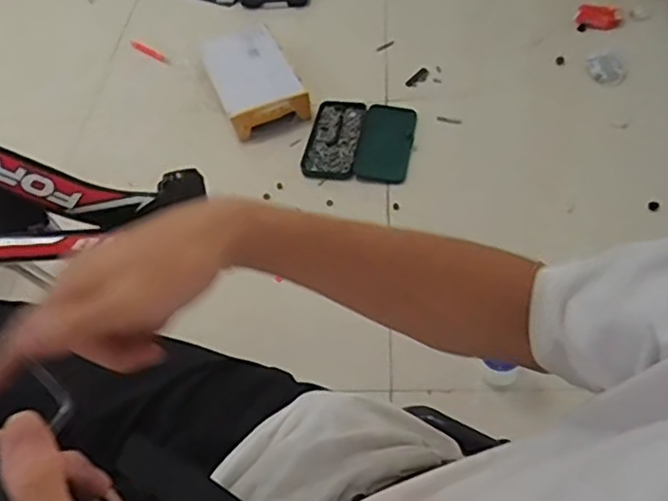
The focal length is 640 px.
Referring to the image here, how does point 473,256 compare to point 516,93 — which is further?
point 516,93

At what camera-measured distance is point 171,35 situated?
177.2 centimetres

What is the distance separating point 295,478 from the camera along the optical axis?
421mm

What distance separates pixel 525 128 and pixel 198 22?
0.927 meters

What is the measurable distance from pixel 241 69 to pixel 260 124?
21.2cm

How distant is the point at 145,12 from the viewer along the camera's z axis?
1.876 m

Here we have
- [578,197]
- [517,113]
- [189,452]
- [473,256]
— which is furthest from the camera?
[517,113]

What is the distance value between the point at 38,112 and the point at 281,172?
2.886 ft

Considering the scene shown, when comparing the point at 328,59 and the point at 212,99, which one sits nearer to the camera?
the point at 212,99

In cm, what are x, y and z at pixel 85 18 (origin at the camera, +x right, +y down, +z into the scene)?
(-76.3, -71.3, 196.5)

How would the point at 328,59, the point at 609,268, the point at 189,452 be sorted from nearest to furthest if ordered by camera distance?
the point at 609,268, the point at 189,452, the point at 328,59

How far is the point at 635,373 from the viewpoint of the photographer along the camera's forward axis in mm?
327

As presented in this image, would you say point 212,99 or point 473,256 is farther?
point 212,99

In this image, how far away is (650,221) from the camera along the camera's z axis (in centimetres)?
132.3

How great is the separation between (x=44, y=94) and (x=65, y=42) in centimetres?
18.3

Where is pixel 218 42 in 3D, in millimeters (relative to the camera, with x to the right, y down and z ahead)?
(-301, -542, 1669)

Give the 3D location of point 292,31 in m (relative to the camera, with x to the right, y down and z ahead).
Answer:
(-0.116, -0.617, 1.803)

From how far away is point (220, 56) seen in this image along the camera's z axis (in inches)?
65.40

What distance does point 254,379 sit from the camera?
55.8cm

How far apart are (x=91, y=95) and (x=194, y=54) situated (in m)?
0.364

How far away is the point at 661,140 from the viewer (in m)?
1.434

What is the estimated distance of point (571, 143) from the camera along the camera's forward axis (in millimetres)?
1472

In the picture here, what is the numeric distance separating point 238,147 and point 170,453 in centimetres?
111.6
